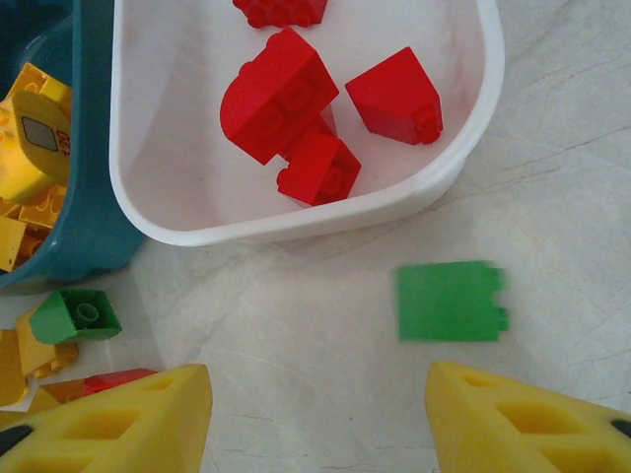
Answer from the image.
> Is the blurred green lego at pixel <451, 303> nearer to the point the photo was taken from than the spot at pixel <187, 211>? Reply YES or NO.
YES
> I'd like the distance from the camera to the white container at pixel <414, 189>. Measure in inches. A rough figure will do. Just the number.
5
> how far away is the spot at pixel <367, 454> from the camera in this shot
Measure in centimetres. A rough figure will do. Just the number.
17
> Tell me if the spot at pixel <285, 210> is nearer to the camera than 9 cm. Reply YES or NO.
NO
